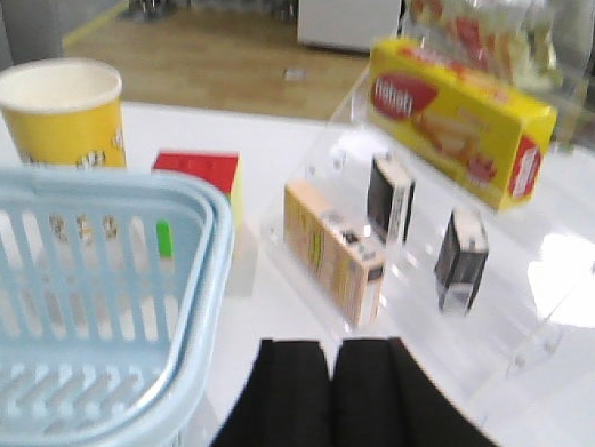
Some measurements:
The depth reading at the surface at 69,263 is 0.45 meters.
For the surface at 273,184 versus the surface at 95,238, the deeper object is the surface at 273,184.
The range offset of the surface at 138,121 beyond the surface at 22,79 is 0.31 meters.
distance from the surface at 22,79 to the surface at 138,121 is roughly 0.31 meters
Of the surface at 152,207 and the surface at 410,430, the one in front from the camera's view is the surface at 410,430.
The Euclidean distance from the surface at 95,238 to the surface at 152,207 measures 0.05 meters.
